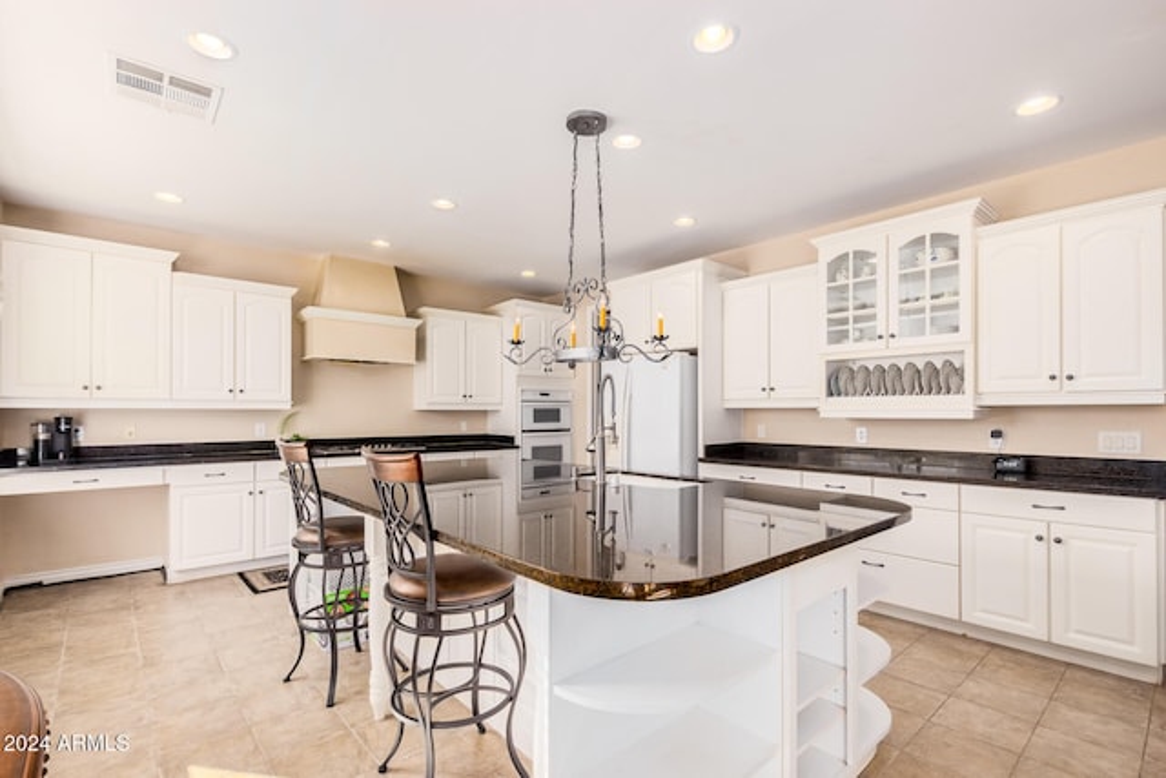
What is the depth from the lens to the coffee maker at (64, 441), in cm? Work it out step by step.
Opposite edges: (63, 415), (61, 461)
True size across the line of sight ≈ 32.4 cm
Apparent size = sqrt((63 - 61)^2 + (461 - 415)^2) = 46 px
Focal length ≈ 570 px
Depth = focal length * true size / apparent size = 570 * 32.4 / 46 = 401.5 cm
